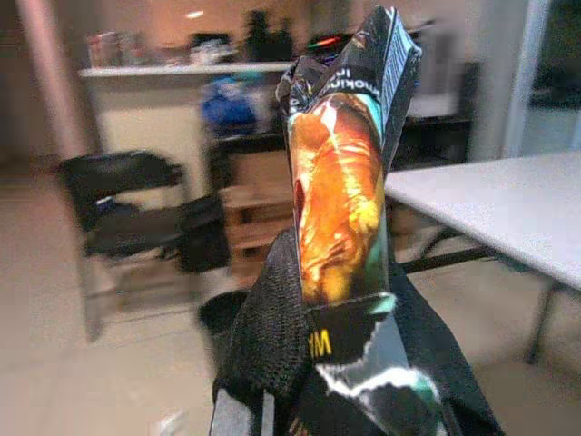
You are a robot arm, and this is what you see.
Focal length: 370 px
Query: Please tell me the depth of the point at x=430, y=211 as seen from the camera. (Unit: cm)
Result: 68.6 cm.
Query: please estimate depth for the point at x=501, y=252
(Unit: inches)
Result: 20.9 in.
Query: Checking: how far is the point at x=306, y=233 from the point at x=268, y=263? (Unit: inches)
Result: 0.6 in.
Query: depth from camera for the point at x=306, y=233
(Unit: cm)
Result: 6.3 cm.
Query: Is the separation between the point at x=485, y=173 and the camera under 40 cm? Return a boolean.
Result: False
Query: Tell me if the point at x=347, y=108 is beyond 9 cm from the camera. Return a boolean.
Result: False
